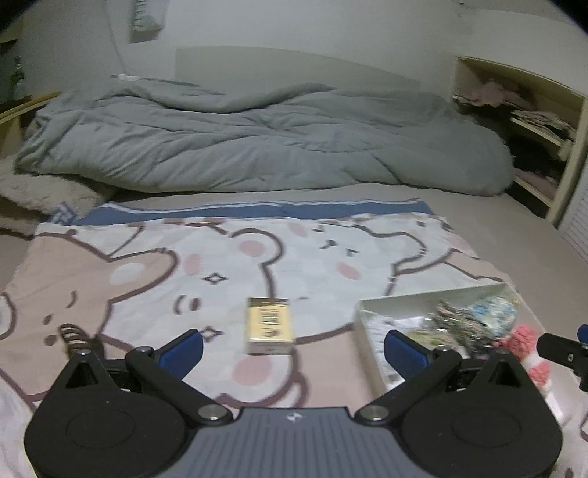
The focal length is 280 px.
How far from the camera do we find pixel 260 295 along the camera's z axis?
39.2 cm

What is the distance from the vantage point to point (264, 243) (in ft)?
1.574

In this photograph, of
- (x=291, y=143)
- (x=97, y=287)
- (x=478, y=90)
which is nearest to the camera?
(x=97, y=287)

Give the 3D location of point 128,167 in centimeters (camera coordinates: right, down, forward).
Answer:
(-39.2, -24.0, 53.1)

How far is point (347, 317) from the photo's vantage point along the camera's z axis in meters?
0.381

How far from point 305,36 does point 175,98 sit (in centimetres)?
62.5

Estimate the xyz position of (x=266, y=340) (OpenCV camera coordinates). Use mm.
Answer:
(-31, 82, 306)

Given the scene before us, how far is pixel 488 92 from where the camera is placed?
901 millimetres

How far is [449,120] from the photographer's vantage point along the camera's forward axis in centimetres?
96.4

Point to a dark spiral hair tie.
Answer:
(74, 335)

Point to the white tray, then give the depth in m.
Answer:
[434, 296], 0.368 m

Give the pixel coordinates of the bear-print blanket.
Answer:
[147,279]

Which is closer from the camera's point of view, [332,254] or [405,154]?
[332,254]

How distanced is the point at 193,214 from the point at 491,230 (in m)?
0.818

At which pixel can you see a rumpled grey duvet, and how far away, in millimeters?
(257, 140), 690 millimeters

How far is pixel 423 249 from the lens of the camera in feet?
1.715

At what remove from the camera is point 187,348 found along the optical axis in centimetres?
11.9

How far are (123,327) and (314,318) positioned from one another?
0.878 feet

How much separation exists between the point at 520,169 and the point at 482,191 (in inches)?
15.46

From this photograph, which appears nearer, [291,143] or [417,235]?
[417,235]

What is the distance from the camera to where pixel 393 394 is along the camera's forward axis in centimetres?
6.8

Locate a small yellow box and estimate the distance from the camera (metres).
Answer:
(270, 326), 0.322 metres
